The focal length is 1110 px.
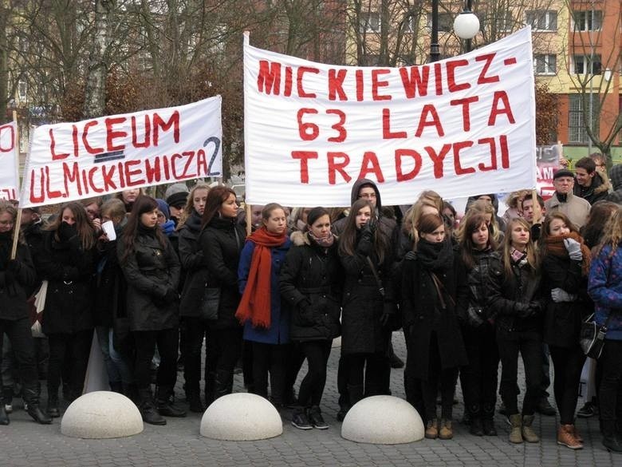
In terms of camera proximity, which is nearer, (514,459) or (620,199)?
(514,459)

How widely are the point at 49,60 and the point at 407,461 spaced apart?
2503 centimetres

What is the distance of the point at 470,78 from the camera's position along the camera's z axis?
9297mm

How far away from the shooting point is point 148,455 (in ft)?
26.0

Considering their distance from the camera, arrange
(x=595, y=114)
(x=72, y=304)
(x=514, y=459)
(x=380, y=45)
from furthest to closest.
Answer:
1. (x=595, y=114)
2. (x=380, y=45)
3. (x=72, y=304)
4. (x=514, y=459)

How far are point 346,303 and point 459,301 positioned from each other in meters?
0.90

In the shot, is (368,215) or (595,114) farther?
(595,114)

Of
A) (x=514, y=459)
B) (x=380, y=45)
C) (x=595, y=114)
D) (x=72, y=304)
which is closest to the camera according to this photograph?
(x=514, y=459)

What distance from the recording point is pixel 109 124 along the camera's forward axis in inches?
389

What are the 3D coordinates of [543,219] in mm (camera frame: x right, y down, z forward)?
(1956, -121, 9305)

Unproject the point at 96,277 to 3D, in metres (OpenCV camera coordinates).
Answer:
(-1.82, 0.37, 9.41)

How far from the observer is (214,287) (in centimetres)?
916

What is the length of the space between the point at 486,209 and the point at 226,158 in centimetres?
1737

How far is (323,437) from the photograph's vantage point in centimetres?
846

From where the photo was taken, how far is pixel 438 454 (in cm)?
792

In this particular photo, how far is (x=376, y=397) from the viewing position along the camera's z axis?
8.41 metres

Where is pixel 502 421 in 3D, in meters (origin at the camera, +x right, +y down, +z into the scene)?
(1.56, 1.53, 9.00)

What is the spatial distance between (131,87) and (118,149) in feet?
46.3

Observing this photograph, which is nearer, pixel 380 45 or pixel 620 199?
pixel 620 199

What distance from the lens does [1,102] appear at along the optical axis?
34.7 m

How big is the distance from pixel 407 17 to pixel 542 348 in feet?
80.4

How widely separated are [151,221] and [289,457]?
2307 mm

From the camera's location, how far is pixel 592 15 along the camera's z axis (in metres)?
53.8
